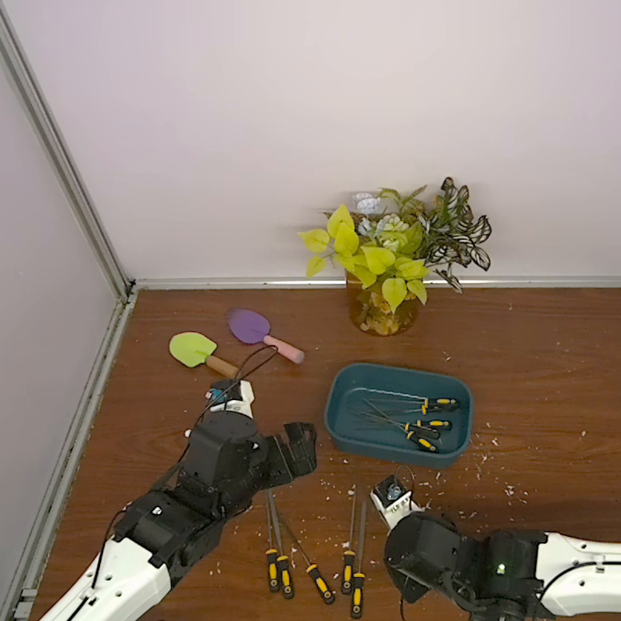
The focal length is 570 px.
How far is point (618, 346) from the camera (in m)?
1.136
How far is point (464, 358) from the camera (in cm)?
111.2
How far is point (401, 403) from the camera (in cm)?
104.3
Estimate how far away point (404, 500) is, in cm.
70.1
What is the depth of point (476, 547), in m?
0.609
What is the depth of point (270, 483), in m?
0.711
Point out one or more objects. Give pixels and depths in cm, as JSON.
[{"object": "teal plastic storage box", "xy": [408, 419], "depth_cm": 100.9}, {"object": "file tool", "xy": [437, 403], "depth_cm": 101.0}, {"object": "green toy shovel", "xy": [191, 349], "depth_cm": 113.4}, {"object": "purple toy shovel", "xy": [249, 326], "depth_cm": 117.1}, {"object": "amber vase with plants", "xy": [383, 291], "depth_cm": 96.5}]
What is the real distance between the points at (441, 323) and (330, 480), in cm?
41.2
